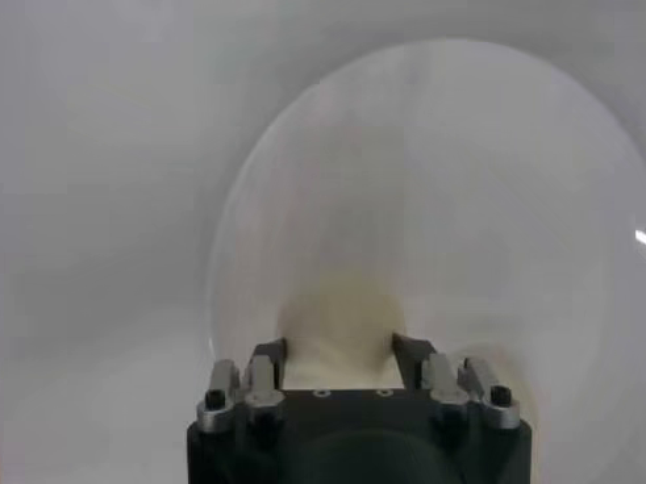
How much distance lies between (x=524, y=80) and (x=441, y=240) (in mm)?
115

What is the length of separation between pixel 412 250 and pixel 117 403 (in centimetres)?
20.9

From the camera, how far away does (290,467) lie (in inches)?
5.00

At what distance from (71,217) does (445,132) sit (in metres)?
0.237

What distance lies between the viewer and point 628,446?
328 mm

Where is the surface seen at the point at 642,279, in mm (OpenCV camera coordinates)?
(234, 27, 313)

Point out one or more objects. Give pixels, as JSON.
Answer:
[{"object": "bun", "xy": [342, 324]}]

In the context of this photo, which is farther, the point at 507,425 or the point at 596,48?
the point at 596,48

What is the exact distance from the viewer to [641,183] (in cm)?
29.7

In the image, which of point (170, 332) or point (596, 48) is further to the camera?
point (596, 48)

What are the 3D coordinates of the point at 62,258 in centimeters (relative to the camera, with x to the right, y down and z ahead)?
(-15.4, 1.0, 25.4)

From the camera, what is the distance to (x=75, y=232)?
25.5 centimetres

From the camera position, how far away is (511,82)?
10.98 inches

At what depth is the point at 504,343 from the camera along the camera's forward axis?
0.992 feet

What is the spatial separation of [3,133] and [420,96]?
0.814ft

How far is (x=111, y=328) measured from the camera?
260 mm

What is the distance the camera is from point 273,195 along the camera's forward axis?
264 millimetres

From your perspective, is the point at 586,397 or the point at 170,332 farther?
the point at 586,397
